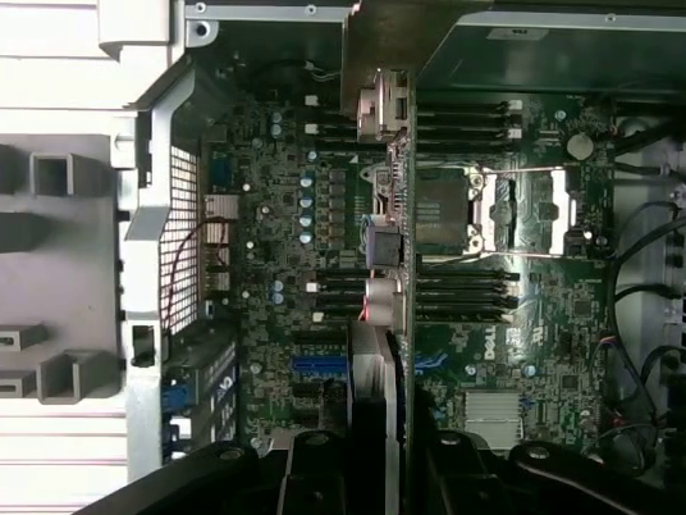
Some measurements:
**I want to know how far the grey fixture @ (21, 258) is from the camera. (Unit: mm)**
about 397 mm

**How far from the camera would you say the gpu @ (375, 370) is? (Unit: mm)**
about 127 mm

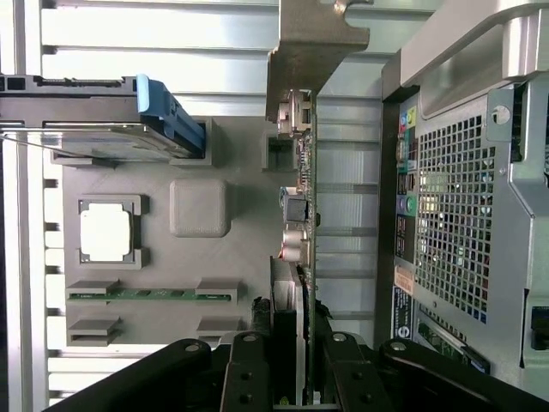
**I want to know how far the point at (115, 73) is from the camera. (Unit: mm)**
about 305 mm

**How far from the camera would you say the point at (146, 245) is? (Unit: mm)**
about 305 mm

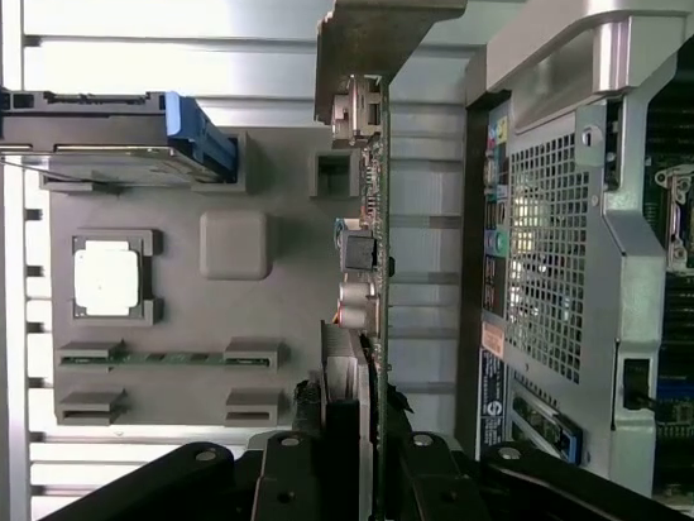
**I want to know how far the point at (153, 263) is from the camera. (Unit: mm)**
about 338 mm

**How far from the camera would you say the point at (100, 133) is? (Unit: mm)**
about 187 mm

